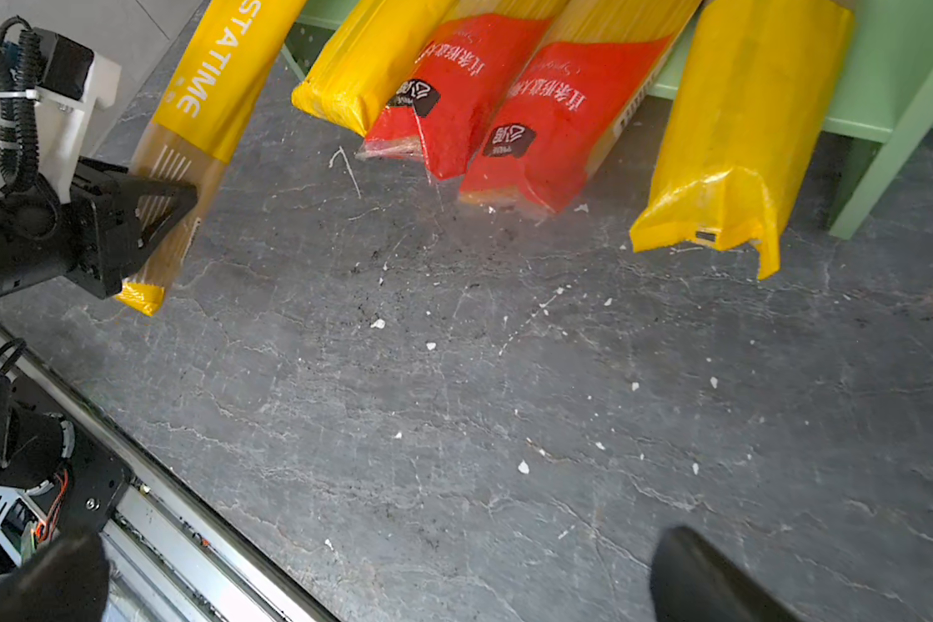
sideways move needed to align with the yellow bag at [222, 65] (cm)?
left by 12.9 cm
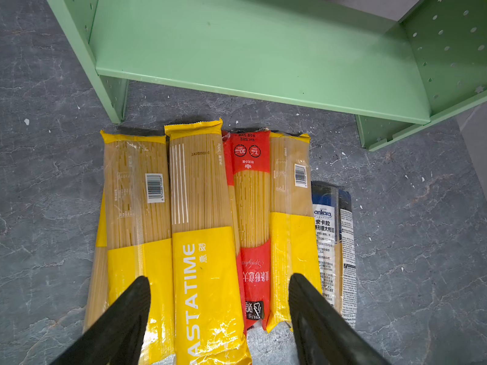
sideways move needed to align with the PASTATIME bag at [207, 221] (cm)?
left by 1.7 cm
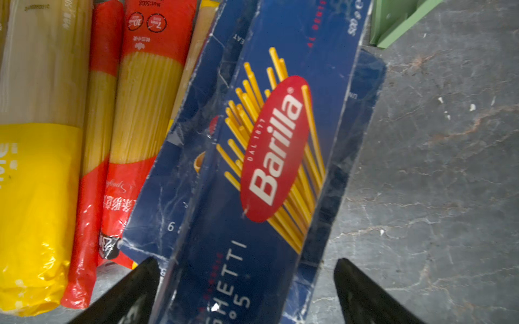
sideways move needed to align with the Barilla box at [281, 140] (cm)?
right by 1.6 cm
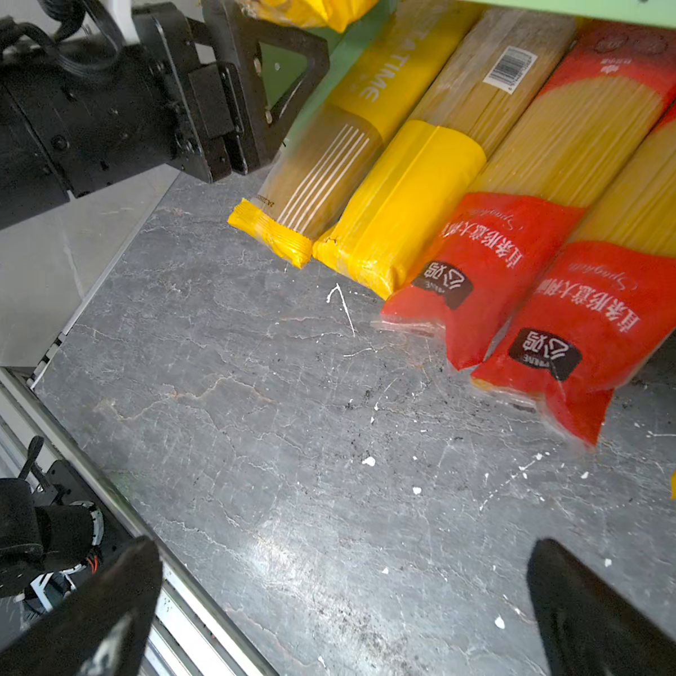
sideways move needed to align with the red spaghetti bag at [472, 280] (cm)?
right by 7.2 cm
